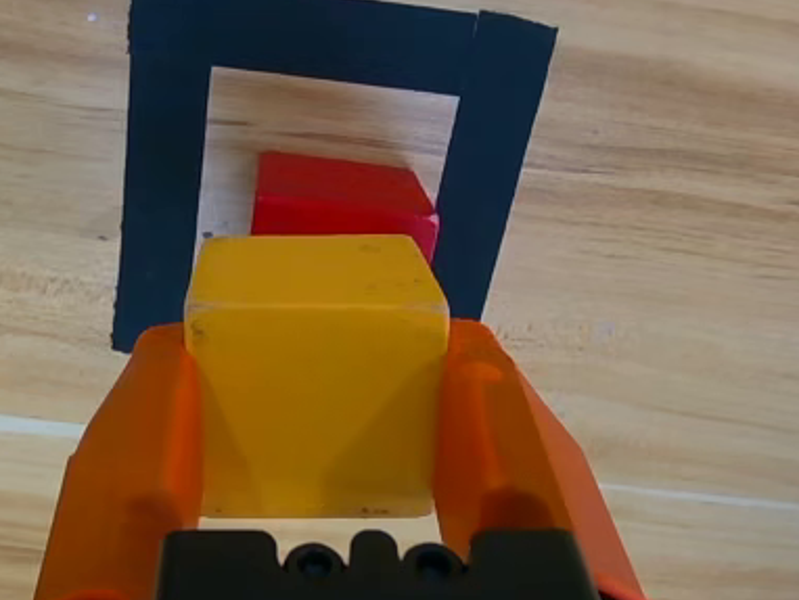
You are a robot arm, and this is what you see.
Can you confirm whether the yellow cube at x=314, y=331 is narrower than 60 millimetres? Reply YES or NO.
YES
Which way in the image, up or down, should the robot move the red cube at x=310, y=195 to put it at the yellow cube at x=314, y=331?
down
